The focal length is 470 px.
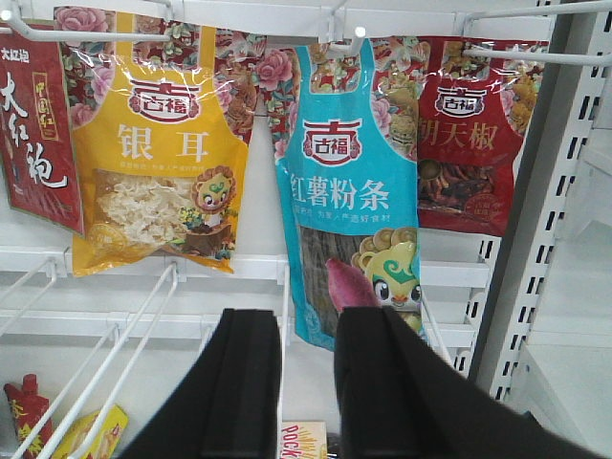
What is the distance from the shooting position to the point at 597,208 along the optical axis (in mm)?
551

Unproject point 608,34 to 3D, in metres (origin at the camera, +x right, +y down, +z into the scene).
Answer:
(0.338, -0.200, 0.531)

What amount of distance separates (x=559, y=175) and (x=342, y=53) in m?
0.333

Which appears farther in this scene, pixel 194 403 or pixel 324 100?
pixel 324 100

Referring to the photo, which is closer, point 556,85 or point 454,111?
point 454,111

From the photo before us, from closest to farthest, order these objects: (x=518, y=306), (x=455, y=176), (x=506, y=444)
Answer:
(x=506, y=444) < (x=455, y=176) < (x=518, y=306)

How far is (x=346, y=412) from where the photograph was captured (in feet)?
0.277

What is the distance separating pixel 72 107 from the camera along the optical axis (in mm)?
475

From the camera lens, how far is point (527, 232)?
2.135 ft

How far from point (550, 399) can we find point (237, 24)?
59.8 cm

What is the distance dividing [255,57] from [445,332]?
1.455 feet

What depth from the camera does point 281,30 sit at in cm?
49.1

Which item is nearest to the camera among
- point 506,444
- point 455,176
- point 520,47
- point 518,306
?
point 506,444

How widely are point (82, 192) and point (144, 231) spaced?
75mm

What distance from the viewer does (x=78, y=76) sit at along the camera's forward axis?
45.9 centimetres

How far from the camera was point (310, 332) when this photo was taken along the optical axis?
598 mm

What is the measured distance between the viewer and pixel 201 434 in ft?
0.232

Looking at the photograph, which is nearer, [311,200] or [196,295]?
[311,200]

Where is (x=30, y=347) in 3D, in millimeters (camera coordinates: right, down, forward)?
(-395, 193, 681)

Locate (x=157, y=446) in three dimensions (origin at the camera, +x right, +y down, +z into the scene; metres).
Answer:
(-0.021, 0.033, 0.068)

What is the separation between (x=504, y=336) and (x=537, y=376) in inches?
2.76

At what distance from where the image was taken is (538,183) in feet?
2.062

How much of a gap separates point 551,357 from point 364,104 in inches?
18.68
